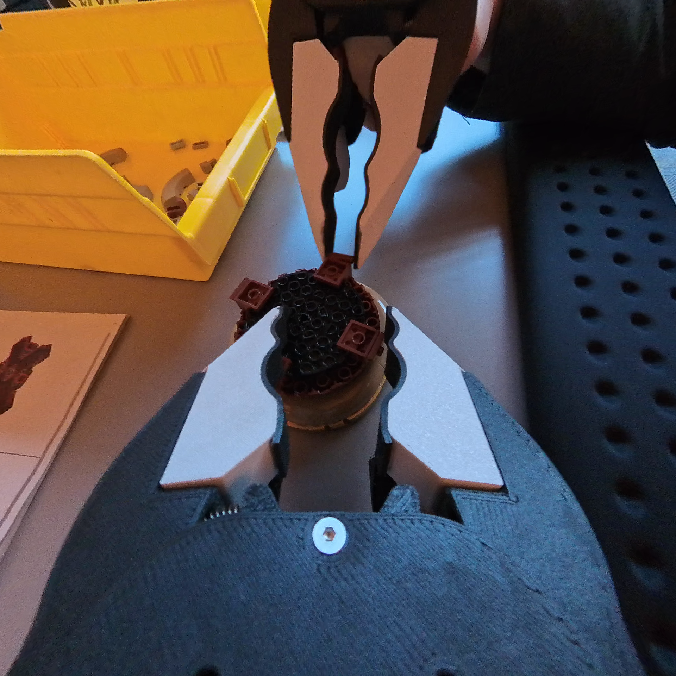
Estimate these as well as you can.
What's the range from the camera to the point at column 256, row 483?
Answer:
7.0 centimetres
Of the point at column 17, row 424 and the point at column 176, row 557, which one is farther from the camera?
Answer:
the point at column 17, row 424
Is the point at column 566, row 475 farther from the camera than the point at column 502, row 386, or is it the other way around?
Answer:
the point at column 502, row 386
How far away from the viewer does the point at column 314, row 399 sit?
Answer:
13.8 centimetres
